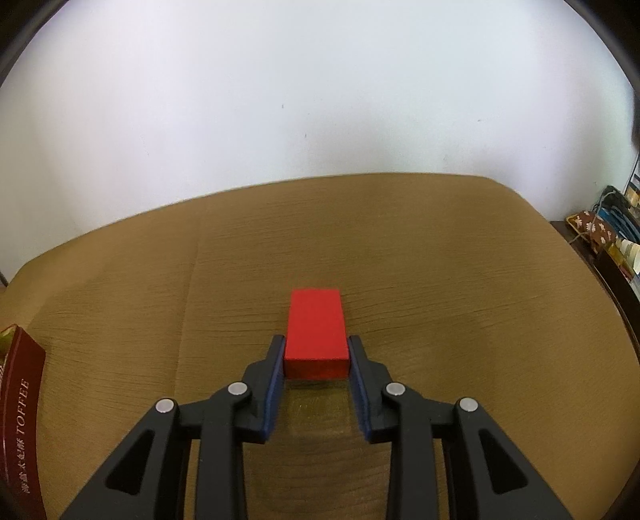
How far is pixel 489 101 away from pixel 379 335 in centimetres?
47.5

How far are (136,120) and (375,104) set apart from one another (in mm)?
380

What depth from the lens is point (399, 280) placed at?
0.196 meters

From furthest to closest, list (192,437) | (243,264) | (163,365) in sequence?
(243,264), (163,365), (192,437)

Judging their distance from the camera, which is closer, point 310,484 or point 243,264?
point 310,484

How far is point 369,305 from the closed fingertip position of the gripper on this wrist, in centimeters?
6.5

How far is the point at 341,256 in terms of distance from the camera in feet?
0.723

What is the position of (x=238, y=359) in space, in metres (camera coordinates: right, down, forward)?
(-0.055, 0.059, 0.157)

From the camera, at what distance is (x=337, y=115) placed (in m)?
0.319

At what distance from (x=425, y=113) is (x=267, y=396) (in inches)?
17.27

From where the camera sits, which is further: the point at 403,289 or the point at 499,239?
the point at 499,239

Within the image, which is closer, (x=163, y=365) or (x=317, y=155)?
(x=163, y=365)

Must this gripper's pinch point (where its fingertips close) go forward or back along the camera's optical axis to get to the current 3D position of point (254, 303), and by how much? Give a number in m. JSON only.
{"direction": "forward", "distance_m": 0.061}

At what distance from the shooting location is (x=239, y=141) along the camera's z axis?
326mm

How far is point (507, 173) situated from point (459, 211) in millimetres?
327

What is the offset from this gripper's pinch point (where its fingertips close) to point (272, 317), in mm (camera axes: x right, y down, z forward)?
(-35, -4, 51)

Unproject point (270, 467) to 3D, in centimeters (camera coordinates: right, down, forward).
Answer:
(-2.7, 10.9, 10.7)

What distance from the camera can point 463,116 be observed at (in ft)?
1.049

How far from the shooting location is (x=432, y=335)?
159 millimetres

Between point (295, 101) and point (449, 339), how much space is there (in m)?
0.354

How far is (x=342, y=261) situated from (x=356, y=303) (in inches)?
1.83

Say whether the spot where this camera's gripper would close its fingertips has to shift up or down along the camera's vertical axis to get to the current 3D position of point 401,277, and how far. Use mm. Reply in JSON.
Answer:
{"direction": "up", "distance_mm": 34}

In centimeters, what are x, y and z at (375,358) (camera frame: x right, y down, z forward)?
(3.7, 5.5, 15.2)

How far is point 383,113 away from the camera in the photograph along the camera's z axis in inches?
12.60

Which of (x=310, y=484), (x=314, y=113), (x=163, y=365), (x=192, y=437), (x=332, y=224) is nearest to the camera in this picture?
(x=192, y=437)

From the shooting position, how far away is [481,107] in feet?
0.993

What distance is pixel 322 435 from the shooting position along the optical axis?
0.120m
